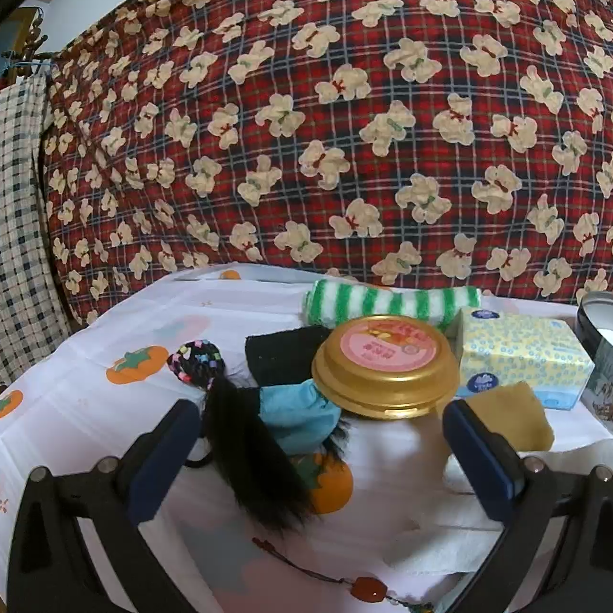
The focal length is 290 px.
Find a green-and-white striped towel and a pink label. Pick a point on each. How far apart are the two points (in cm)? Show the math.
Green-and-white striped towel: pixel (332, 302), depth ≈ 31.6 cm
Pink label: pixel (396, 345), depth ≈ 22.0 cm
Gap in the image plane ≈ 6.0 cm
Depth gap = 31.6 - 22.0 = 9.6 cm
Straight-line distance = √(gap in the image plane² + depth gap²) = √(6.0² + 9.6²) = 11.3 cm
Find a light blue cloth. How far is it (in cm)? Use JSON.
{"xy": [300, 418], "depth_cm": 20.0}
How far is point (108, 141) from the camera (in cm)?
41.7
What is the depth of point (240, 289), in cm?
48.9
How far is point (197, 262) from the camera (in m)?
0.564
